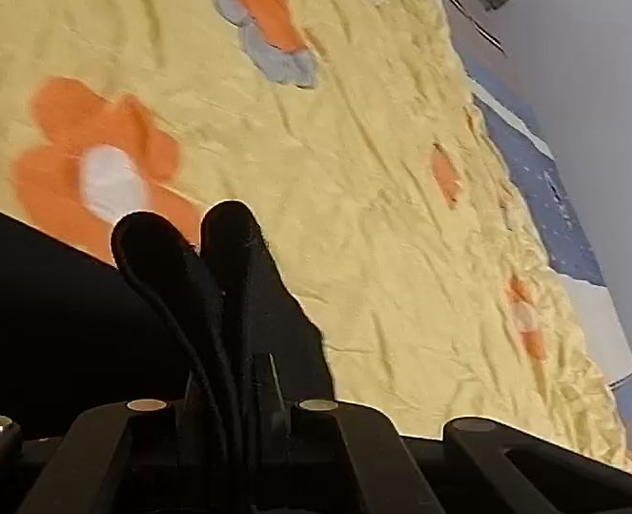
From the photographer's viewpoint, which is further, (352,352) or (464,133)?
(464,133)

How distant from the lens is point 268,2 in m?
0.454

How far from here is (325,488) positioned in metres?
0.101

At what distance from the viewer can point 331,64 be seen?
518 mm

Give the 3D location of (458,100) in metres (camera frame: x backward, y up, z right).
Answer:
(-0.890, 0.196, 0.185)

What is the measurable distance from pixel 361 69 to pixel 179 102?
26.7cm

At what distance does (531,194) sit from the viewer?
1.273 metres

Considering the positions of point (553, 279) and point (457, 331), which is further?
point (553, 279)

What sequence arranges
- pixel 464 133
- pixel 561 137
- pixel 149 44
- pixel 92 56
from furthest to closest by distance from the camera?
pixel 561 137, pixel 464 133, pixel 149 44, pixel 92 56

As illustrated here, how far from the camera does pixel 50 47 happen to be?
0.258m

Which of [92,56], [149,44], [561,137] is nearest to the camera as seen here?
[92,56]

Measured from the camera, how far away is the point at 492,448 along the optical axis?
93mm

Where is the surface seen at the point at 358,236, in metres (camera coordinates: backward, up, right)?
(-0.427, 0.012, 0.026)

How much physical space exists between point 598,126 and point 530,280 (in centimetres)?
141.5

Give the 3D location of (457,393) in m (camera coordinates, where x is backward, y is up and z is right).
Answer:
(-0.462, -0.090, 0.094)

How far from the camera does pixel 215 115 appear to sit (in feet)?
1.124

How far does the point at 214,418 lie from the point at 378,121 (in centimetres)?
46.3

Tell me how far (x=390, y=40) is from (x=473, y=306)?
11.03 inches

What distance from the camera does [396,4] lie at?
82.6 cm

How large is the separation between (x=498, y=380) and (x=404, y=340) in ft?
0.484

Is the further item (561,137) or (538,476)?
(561,137)

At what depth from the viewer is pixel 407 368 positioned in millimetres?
412

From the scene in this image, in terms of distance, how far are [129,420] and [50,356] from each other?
10.6cm
